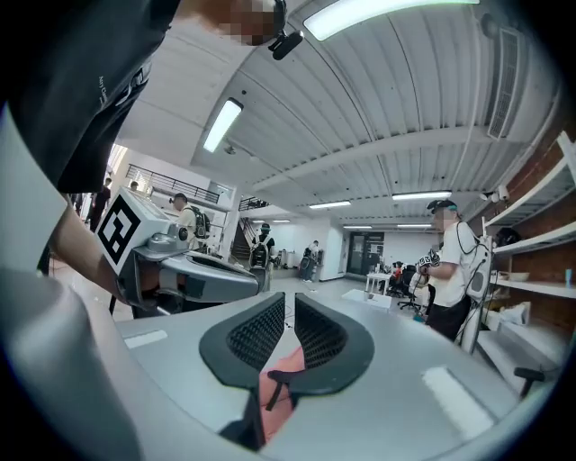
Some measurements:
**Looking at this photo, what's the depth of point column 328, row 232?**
5.18 metres.

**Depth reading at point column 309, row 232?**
5.57 metres.

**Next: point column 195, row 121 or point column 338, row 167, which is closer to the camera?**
Point column 195, row 121.

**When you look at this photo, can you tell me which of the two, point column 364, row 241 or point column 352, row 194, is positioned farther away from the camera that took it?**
Point column 364, row 241.

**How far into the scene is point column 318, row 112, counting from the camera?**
1.46 metres.

